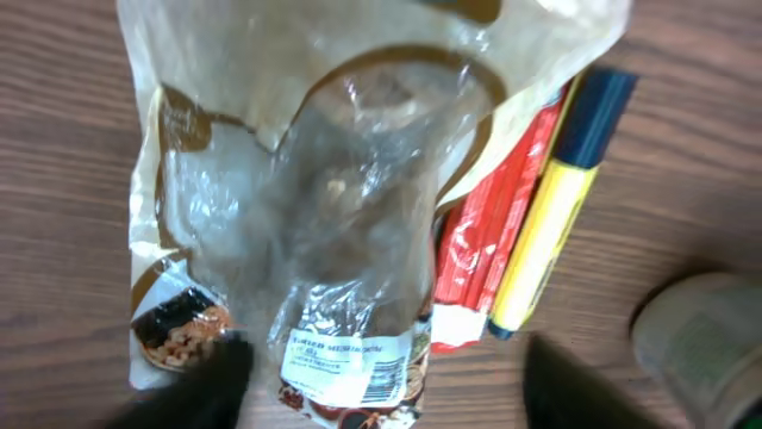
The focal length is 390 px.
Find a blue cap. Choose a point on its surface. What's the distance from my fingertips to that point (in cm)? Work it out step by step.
Where the fingertips would meet: pixel (378, 352), depth ~ 9.5 cm
Blue cap: pixel (599, 103), depth ~ 12.5 cm
Ahead = object depth - fingertip depth = 12.5 - 9.5 = 3.0 cm
Right of the fingertips ~ 7.1 cm
Down from the fingertips ~ -7.0 cm
Distance = sqrt(ahead**2 + right**2 + down**2) = sqrt(3.0**2 + 7.1**2 + (-7.0)**2) = 10.4 cm
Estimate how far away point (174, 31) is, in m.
0.12
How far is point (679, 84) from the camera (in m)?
0.14
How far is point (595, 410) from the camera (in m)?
0.06
